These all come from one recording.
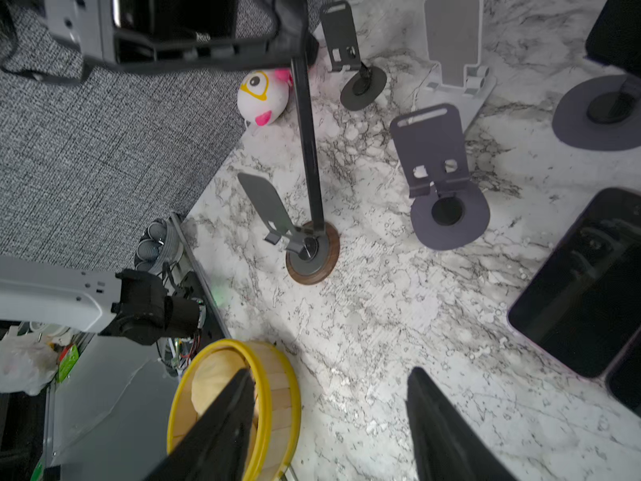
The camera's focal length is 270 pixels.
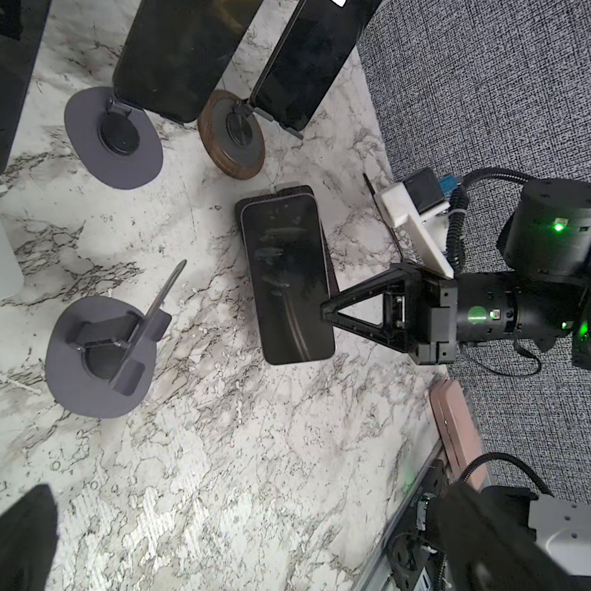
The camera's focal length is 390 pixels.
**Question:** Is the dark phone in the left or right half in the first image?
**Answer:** Right

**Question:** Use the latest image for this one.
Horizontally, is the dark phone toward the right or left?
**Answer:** Left

